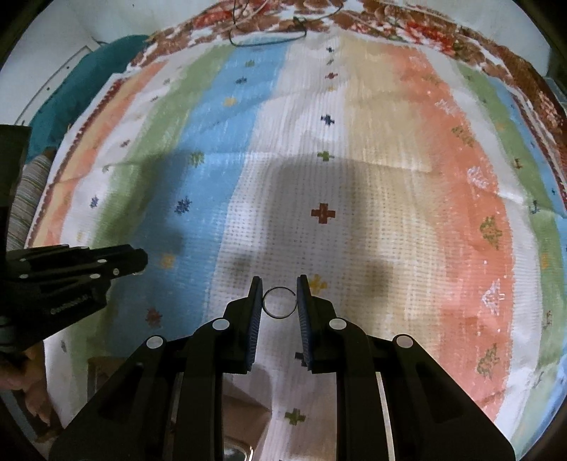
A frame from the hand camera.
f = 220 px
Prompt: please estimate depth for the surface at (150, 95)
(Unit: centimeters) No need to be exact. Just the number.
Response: 32

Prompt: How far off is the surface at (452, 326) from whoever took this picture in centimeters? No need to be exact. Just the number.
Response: 13

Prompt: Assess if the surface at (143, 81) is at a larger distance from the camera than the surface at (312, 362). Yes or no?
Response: yes

